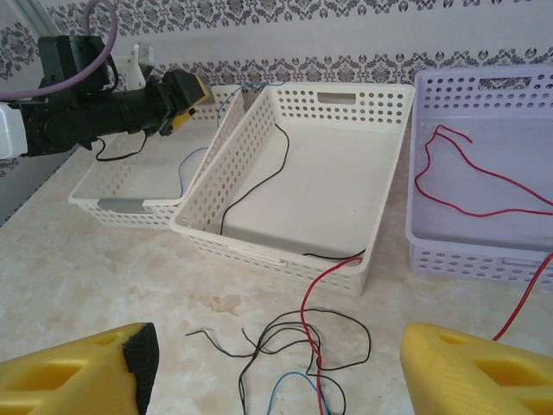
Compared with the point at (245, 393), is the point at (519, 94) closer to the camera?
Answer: no
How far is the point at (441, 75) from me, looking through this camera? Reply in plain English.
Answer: The estimated depth of the point at (441, 75) from the camera is 52.5 cm.
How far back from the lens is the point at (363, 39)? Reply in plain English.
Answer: The point at (363, 39) appears at a camera distance of 54.4 cm.
